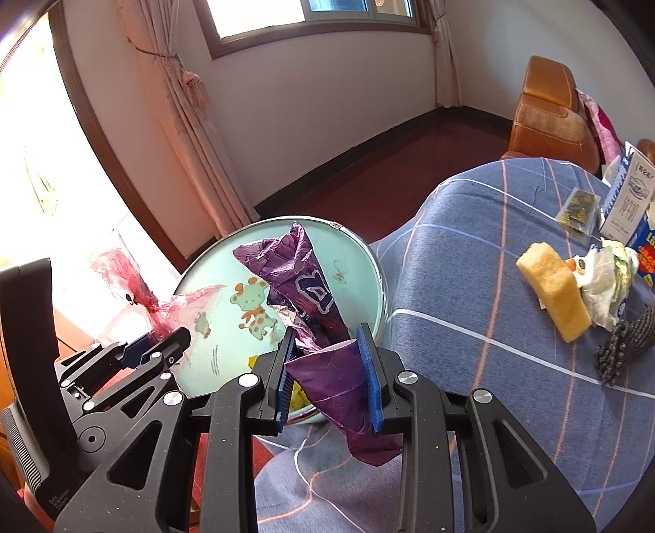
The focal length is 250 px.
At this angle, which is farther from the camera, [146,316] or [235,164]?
[235,164]

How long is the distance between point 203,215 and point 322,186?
2.313ft

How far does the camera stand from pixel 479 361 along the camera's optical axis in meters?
0.134

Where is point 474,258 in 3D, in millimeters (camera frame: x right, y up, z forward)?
(126, 9, 184)

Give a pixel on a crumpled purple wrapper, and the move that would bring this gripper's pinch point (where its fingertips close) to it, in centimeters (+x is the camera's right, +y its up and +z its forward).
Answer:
(303, 279), offset (-1.1, 3.1, -0.3)

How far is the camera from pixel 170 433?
4.8 cm

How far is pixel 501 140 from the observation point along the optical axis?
1.565 m

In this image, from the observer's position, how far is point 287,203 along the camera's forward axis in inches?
51.96

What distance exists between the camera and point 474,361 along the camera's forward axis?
13.5cm

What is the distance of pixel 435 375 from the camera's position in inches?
5.34

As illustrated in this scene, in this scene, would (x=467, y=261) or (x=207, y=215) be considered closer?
(x=467, y=261)

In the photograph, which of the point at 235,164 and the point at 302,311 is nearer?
the point at 302,311

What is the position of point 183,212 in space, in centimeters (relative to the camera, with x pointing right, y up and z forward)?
(-59.5, 23.7, 93.5)

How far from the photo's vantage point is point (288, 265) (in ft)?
0.416

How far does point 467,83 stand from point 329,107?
1603mm

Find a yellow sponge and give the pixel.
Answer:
[553, 295]

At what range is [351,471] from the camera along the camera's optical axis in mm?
137

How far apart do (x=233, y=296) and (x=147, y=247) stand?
1518 millimetres

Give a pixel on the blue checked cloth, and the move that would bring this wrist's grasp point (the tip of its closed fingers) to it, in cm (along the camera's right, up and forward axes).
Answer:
[471,254], offset (12.3, 4.8, 5.7)

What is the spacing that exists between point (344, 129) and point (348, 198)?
44.8 centimetres
